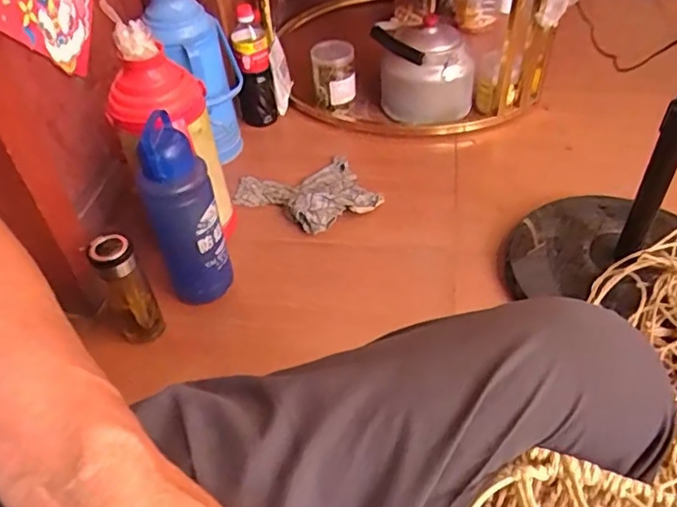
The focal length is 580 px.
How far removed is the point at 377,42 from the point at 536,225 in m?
0.493

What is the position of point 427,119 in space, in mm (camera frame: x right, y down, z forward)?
(196, -296, 1277)

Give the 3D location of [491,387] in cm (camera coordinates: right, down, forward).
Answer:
(8.0, 7.0, 30.5)

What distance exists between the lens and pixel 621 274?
0.874m

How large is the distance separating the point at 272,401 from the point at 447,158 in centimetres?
93.4

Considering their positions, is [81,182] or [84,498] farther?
[81,182]

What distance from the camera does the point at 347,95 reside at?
127.2cm

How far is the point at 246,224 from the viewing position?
1.103m

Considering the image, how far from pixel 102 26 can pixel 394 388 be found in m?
0.959

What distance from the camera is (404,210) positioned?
1.113 m

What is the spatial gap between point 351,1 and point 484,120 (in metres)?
0.584

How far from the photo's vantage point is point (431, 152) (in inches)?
47.61

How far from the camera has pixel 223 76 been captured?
1.105 m

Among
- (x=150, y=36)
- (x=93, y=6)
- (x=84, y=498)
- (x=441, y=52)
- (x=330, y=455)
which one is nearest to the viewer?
(x=84, y=498)

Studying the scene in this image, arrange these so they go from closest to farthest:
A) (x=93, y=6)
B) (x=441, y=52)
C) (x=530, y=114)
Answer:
1. (x=93, y=6)
2. (x=441, y=52)
3. (x=530, y=114)

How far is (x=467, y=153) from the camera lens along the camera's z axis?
1193 mm

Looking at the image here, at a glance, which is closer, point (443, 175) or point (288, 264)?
point (288, 264)

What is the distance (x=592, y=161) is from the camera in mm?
1180

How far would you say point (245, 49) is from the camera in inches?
46.33

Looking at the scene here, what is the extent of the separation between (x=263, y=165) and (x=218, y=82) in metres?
0.215

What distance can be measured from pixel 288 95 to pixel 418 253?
20.50 inches

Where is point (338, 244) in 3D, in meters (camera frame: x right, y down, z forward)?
(-0.001, -0.017, 1.057)

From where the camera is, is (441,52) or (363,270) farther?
(441,52)
